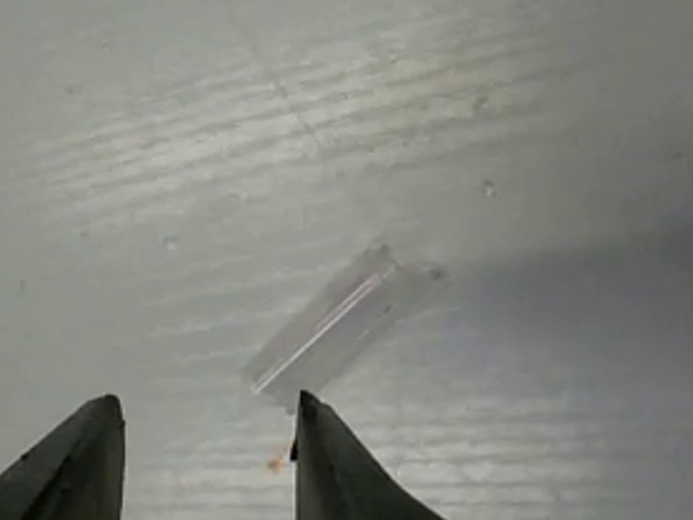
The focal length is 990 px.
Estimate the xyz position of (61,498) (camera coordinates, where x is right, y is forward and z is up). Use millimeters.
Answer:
(-30, 101, -25)

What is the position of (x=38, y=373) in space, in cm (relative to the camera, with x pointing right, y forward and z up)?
(-7.4, 23.1, -2.8)

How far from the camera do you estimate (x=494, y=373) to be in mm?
196

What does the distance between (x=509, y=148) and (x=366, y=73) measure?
0.03m

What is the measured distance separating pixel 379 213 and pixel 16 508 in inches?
4.46

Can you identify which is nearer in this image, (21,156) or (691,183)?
(691,183)

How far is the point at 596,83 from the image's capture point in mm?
180

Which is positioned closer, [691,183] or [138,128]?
[691,183]

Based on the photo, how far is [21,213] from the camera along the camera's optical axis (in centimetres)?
22.3

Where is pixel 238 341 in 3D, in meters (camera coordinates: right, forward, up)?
(-0.024, 0.213, -0.018)

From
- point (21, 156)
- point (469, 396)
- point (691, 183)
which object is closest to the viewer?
point (691, 183)

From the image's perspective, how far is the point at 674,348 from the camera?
185 millimetres

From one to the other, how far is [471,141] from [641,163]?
3.0 cm

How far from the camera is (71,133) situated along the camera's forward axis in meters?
0.21

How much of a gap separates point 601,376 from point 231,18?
0.329 feet

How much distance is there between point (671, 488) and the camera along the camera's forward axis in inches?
7.49

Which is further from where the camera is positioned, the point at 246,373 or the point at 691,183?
the point at 246,373

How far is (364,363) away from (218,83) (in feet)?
0.21

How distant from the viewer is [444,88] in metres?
0.19

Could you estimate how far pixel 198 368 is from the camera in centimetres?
21.7

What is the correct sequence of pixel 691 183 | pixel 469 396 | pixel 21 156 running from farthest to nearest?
1. pixel 21 156
2. pixel 469 396
3. pixel 691 183

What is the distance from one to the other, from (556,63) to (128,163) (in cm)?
9.1

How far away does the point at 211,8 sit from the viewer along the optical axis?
0.653ft
